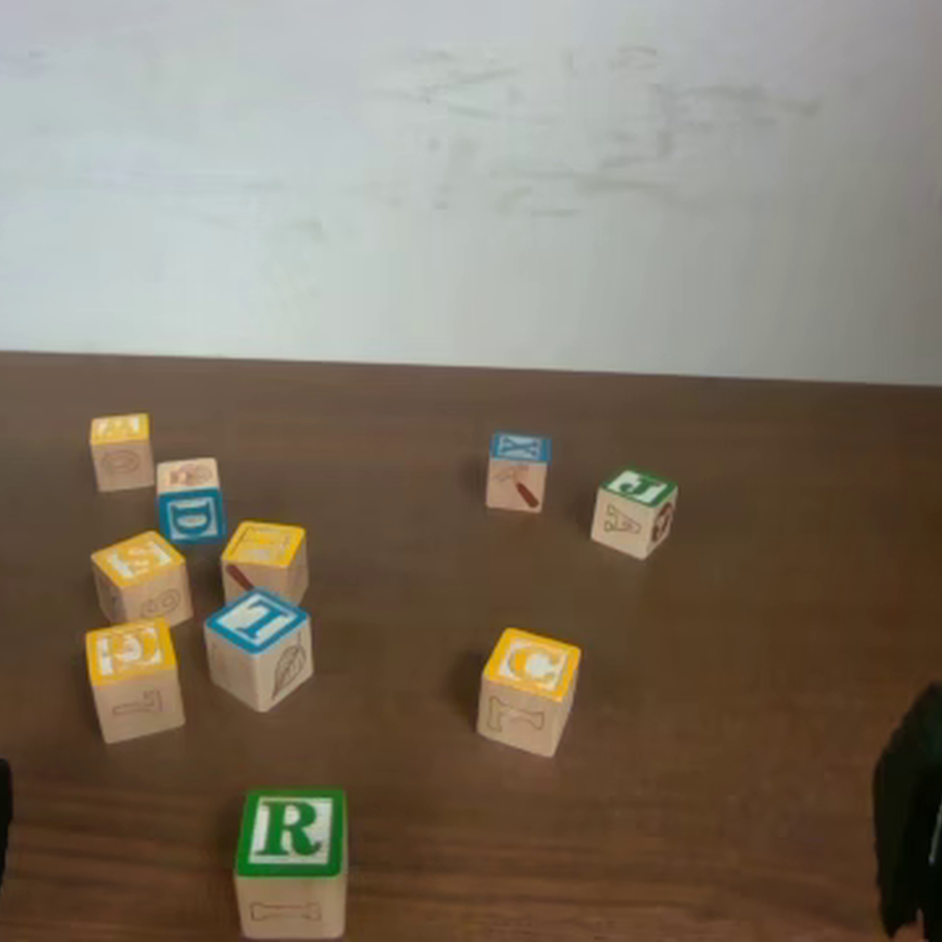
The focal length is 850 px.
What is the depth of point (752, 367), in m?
0.62
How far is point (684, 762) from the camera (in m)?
0.31
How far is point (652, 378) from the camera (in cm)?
61.9
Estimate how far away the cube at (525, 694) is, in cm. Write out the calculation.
Real span ≈ 4.0 cm
Edge pixels: (511, 743), (543, 638)
Span in the image = √((543 − 511)² + (743 − 638)²) = 110 px
Depth = focal length × real span ÷ span in the image = 850 × 4.0 ÷ 110 = 30.9 cm
